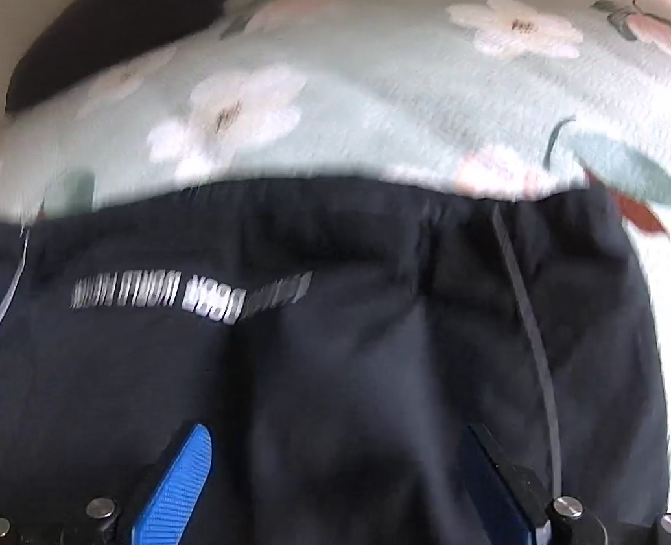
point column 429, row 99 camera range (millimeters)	448
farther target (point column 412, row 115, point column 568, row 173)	point column 412, row 115
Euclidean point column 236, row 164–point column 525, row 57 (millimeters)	445
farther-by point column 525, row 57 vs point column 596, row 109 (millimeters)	64
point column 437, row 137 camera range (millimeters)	409
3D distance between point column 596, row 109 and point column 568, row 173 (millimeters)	161
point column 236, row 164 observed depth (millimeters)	434
